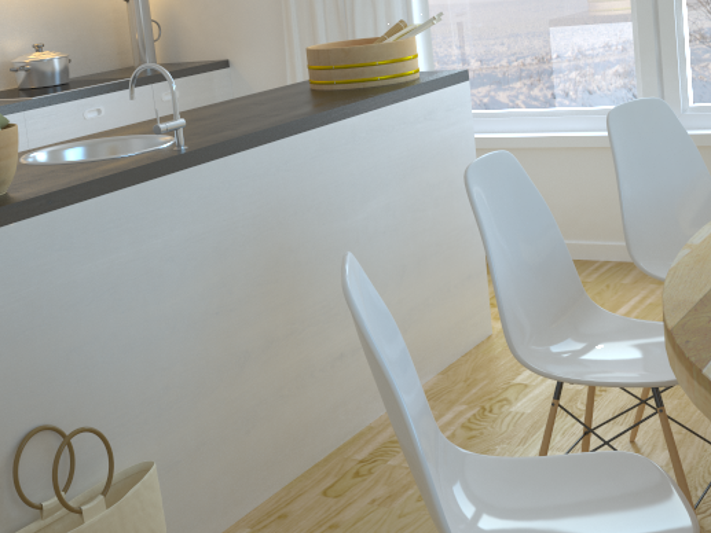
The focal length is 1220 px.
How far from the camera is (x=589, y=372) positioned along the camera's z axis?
8.56ft

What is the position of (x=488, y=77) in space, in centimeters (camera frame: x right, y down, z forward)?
(59, -84, 537)

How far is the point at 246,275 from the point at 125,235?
477 millimetres

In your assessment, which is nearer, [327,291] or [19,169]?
[19,169]

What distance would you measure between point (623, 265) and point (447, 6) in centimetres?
137

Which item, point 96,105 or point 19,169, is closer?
point 19,169

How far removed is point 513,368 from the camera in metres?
4.04

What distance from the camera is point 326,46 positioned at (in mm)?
4214

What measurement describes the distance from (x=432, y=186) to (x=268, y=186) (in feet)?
3.04

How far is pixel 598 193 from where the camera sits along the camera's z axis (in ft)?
16.9

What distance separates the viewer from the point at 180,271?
114 inches

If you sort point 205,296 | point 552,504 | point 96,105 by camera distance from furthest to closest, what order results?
point 96,105 > point 205,296 > point 552,504

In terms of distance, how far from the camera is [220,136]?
10.2 ft

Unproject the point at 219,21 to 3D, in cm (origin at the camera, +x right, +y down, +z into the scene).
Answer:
(-67, -121, 592)

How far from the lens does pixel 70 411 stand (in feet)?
8.56

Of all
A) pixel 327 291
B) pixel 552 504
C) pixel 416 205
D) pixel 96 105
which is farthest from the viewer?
pixel 96 105

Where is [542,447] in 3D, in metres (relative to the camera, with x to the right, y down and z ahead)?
(0.40, 0.38, 2.68)

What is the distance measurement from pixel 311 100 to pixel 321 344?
0.77 metres

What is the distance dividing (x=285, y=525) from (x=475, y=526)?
1.19 meters

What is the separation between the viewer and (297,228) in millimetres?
3319

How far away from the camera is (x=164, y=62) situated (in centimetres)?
617

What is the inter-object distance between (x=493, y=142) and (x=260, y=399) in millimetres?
2417

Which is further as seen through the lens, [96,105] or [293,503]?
[96,105]
